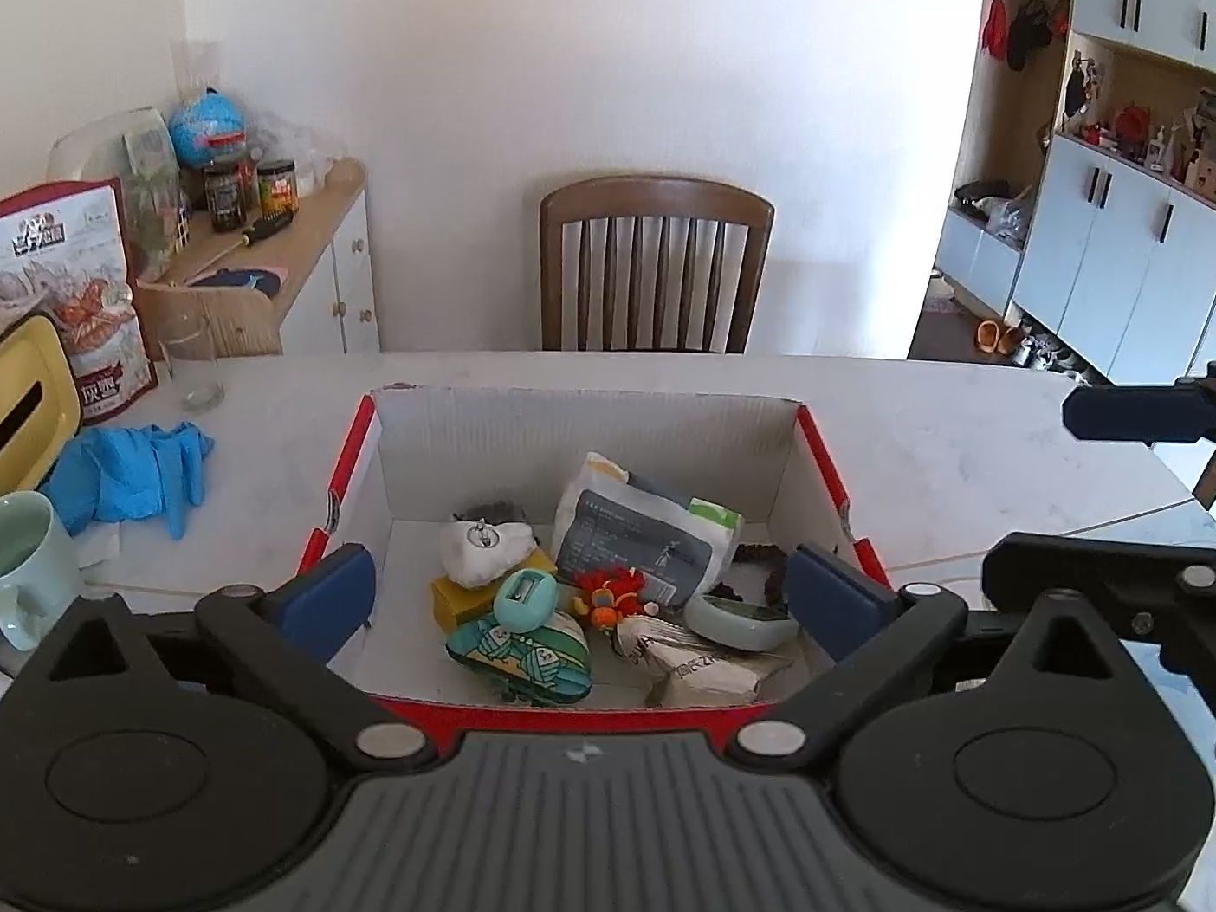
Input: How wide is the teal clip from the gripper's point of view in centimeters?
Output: 3.3 centimeters
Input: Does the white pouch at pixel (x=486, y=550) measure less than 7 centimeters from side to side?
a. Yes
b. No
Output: a
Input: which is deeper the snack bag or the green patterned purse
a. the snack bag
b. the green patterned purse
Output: a
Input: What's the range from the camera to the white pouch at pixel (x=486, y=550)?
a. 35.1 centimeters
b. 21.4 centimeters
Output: a
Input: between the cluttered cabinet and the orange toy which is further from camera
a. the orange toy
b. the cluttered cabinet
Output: b
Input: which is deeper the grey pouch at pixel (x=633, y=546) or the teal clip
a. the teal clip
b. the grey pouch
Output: b
